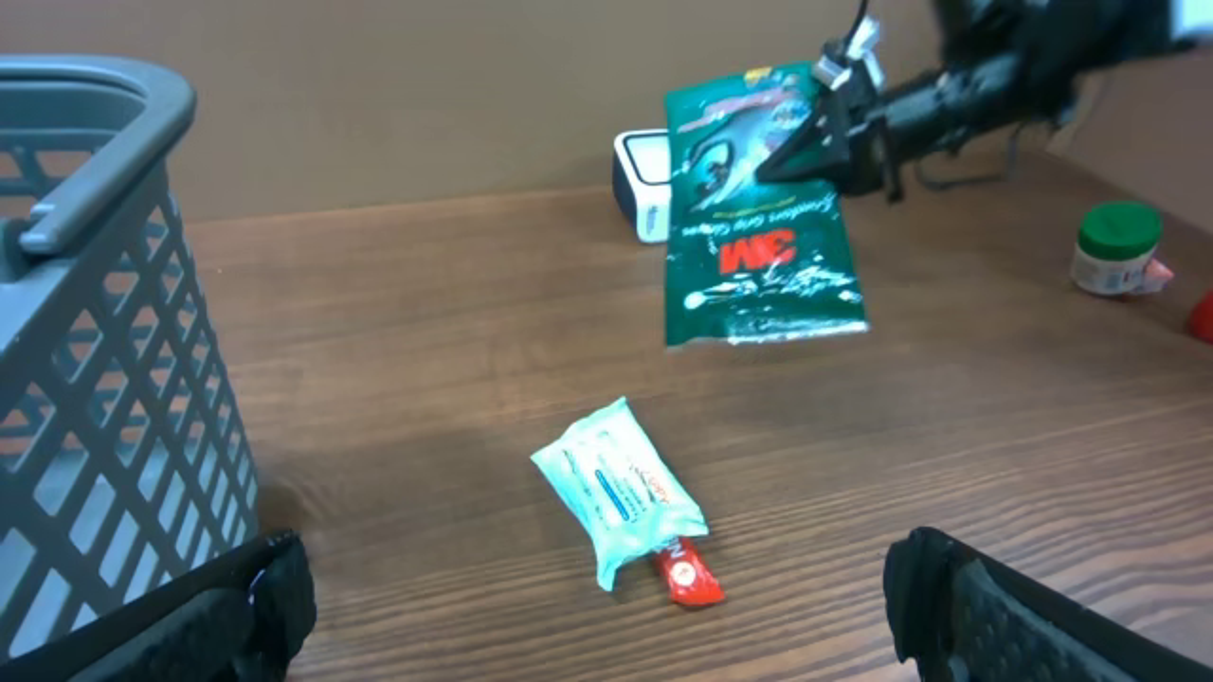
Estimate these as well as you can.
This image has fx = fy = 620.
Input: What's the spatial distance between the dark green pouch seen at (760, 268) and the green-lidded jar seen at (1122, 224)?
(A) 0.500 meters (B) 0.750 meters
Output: (A)
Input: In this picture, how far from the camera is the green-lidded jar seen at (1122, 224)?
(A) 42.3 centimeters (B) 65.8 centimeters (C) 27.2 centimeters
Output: (B)
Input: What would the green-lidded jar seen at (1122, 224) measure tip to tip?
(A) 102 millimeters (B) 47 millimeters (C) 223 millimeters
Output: (A)
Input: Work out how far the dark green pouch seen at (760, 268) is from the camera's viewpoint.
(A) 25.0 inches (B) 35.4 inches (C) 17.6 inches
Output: (C)
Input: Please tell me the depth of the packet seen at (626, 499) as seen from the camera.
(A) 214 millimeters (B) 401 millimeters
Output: (B)
